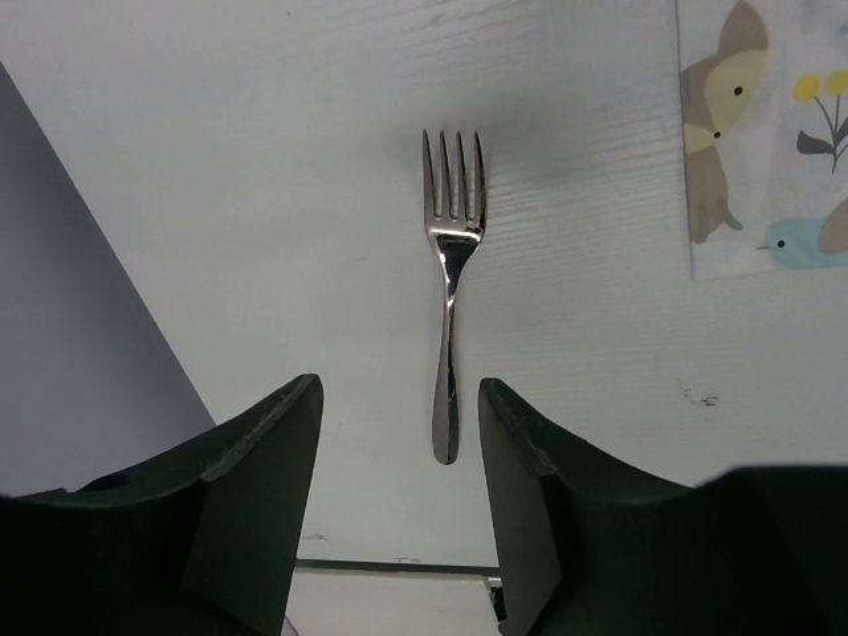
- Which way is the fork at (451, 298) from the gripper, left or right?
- Should be right.
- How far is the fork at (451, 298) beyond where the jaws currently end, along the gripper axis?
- 8.1 centimeters more.
